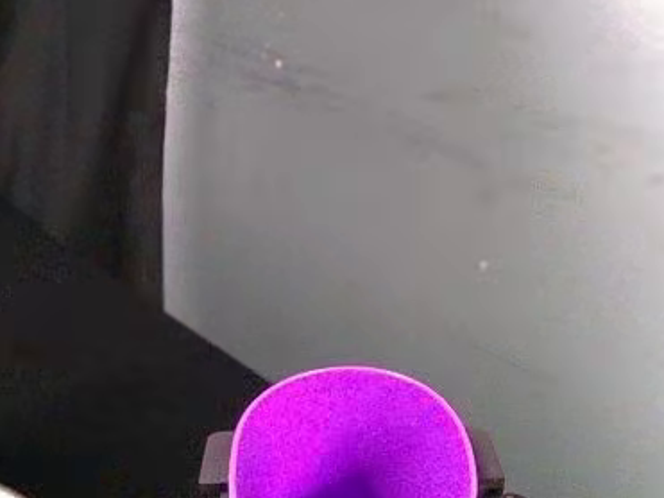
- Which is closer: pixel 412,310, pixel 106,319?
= pixel 106,319
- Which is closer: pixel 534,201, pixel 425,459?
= pixel 425,459
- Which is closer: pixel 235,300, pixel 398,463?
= pixel 398,463
